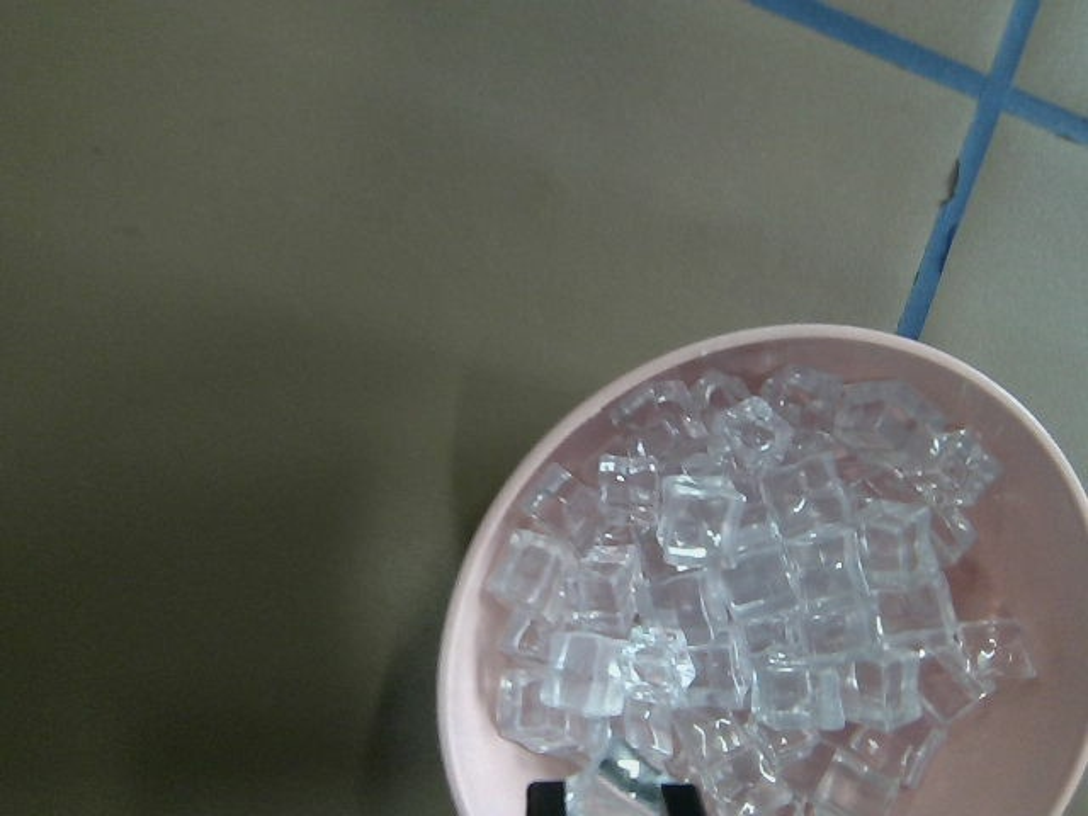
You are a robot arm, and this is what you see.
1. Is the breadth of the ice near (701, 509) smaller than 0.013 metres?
no
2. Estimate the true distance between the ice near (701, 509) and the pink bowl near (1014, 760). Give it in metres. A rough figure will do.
0.13 metres
